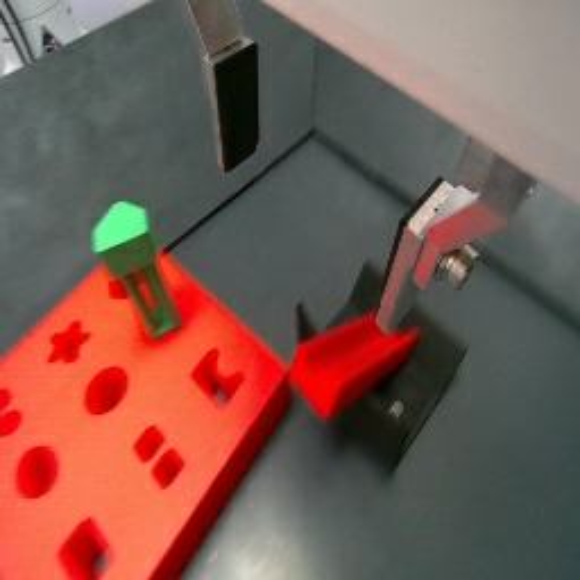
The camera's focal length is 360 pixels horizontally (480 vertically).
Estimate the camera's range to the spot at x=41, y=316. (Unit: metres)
Depth: 0.402 m.

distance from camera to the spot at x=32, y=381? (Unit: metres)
It's roughly 0.330 m from the lens.

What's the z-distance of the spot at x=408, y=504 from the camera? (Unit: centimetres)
30.1 cm from the camera.

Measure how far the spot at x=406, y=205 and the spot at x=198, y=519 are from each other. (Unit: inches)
I get 14.6 in.

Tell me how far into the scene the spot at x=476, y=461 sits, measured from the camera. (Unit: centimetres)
Looks like 31.3 cm.

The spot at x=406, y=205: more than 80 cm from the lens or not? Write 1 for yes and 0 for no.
0

